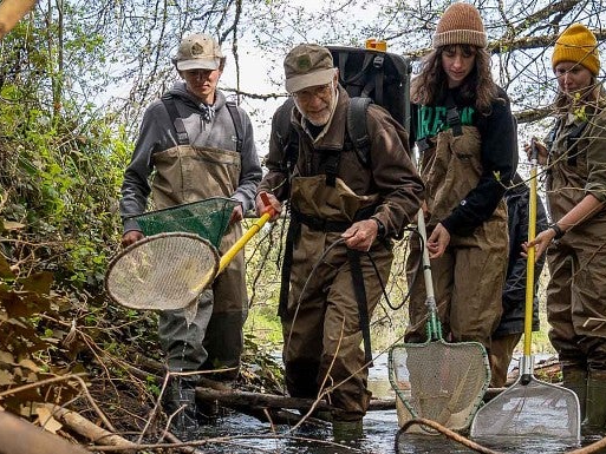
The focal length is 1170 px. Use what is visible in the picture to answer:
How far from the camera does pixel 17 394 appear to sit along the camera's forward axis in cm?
331

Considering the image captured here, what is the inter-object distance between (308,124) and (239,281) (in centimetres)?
129

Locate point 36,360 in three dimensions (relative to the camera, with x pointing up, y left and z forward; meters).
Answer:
(-0.46, 0.92, 4.09)

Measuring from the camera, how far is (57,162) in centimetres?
684

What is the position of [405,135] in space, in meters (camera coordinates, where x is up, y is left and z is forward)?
(0.46, -0.51, 5.85)

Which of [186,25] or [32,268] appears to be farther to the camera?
[186,25]

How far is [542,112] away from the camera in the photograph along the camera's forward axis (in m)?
7.59

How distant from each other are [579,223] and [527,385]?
3.61ft

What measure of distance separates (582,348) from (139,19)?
428cm

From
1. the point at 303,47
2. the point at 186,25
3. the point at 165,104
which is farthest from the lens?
the point at 186,25

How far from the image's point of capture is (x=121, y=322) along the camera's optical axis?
718 centimetres

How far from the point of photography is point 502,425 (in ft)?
18.4

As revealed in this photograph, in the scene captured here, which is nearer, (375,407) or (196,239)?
(196,239)

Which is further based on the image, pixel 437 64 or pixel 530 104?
pixel 530 104

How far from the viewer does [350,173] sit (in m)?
5.73

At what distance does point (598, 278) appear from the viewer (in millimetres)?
6242

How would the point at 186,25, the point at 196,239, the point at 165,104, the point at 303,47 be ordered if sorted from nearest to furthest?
the point at 196,239, the point at 303,47, the point at 165,104, the point at 186,25

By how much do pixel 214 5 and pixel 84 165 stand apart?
2.45m

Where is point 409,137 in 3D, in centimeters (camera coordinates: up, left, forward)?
(49, -58, 633)

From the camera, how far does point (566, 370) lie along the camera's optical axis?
6495 mm

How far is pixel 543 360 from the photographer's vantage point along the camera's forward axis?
10.4 m

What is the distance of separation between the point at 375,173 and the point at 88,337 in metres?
1.58

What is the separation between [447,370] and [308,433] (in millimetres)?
948
